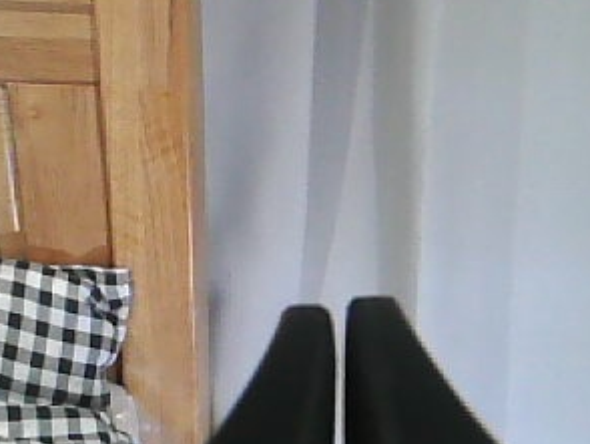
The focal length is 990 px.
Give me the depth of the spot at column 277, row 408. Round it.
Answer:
approx. 0.09 m
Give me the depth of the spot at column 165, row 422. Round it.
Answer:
approx. 0.82 m
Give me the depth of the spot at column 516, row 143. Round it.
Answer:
approx. 0.86 m
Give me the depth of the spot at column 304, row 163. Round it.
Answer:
approx. 0.85 m
